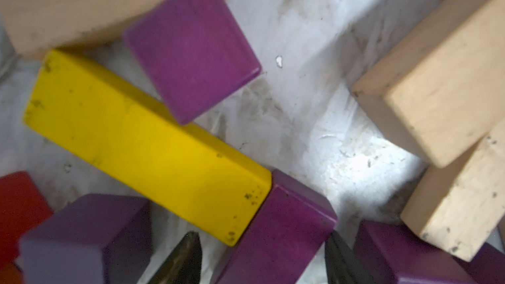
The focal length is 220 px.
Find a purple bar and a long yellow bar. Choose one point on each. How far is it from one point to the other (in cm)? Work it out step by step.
Purple bar: pixel (259, 268), depth: about 8.6 cm
Long yellow bar: pixel (89, 111), depth: about 7.4 cm
Gap in the image plane: about 7.9 cm
Depth gap = 8.6 - 7.4 = 1.2 cm
Straight-line distance = sqrt(gap in the image plane^2 + depth gap^2) = sqrt(7.9^2 + 1.2^2) = 8.0 cm
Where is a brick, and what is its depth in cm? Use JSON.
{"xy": [85, 253], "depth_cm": 7.3}
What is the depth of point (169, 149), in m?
0.076
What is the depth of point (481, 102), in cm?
6.2
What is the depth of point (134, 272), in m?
0.088
